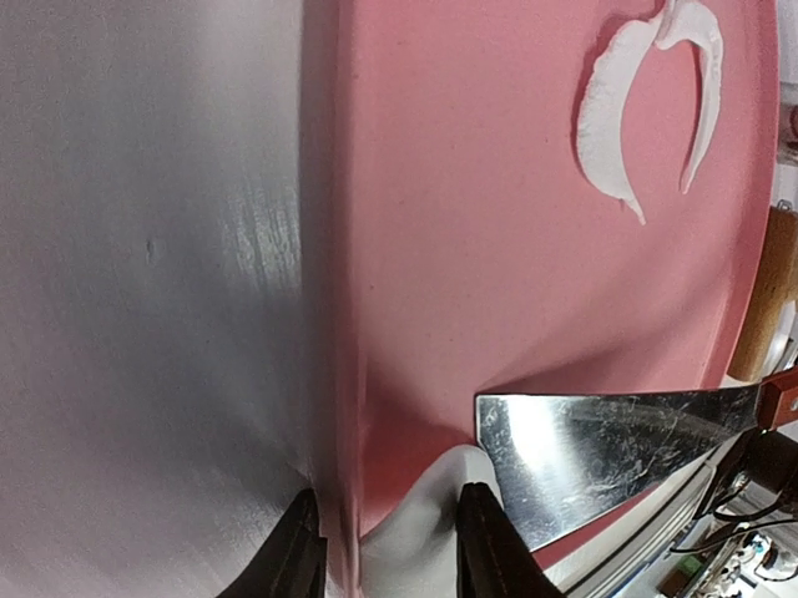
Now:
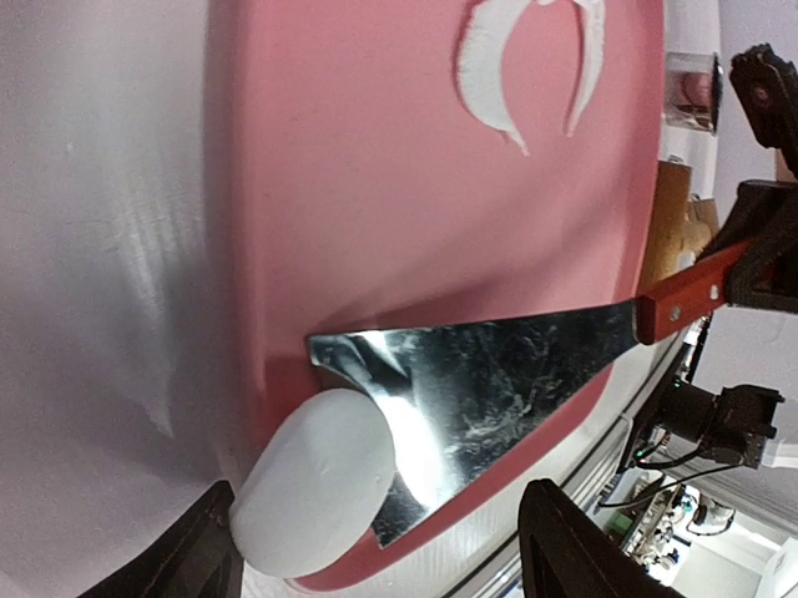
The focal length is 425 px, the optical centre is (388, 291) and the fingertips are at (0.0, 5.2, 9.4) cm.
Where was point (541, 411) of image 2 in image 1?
[654, 476]
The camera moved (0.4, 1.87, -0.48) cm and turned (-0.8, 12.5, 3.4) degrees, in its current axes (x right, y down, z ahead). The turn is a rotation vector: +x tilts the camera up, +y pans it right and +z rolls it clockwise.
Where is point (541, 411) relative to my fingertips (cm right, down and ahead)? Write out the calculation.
Same point in image 1: (654, 476)
Lens distortion: too large to triangulate
Depth ≈ 14.3 cm
Right of the camera ≈ 5.5 cm
Down from the camera ≈ 4.4 cm
From the fingertips = (right, down, depth) - fingertips = (5.5, 4.4, 14.3) - (0.0, 5.2, 9.4) = (5.5, -0.8, 4.9) cm
Between the fingers? no
